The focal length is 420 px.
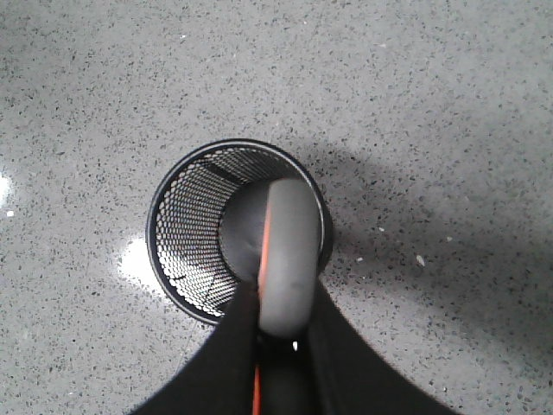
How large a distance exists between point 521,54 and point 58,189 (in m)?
0.34

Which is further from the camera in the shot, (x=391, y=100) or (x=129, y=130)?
(x=129, y=130)

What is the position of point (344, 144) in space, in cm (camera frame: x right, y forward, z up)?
(4.5, 29.3, 3.7)

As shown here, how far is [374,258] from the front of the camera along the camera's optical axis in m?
0.28

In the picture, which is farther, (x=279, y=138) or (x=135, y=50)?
(x=135, y=50)

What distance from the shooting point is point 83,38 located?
341 millimetres

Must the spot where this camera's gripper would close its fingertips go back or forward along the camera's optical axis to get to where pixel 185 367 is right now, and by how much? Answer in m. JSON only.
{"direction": "back", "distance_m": 0.042}

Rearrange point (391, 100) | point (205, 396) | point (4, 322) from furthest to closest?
point (4, 322), point (391, 100), point (205, 396)

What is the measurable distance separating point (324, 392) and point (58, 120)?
337 mm

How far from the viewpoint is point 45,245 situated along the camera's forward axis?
324 mm

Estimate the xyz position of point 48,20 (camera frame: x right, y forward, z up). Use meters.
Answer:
(-0.189, 0.350, 0.146)

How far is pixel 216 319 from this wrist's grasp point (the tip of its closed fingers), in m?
0.09

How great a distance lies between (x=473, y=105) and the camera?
0.28 meters

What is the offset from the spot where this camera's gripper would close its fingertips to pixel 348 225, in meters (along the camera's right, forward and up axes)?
(0.046, 0.168, 0.014)

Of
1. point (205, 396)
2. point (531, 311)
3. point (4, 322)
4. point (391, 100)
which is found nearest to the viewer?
point (205, 396)

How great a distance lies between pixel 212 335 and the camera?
87 mm

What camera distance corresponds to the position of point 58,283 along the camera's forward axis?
12.51 inches

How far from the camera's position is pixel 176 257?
0.722 feet

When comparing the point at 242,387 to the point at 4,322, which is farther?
the point at 4,322

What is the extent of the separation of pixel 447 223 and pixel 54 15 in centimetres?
34.5

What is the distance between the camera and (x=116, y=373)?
0.30 metres

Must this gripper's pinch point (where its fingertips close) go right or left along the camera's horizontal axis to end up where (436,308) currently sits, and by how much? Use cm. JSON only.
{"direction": "right", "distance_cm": 9.8}

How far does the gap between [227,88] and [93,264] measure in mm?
164

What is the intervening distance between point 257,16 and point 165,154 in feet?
0.41

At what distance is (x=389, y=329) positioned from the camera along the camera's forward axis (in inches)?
10.70

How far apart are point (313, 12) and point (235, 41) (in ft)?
0.20

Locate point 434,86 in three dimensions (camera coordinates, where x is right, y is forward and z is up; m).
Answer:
(0.104, 0.287, 0.075)
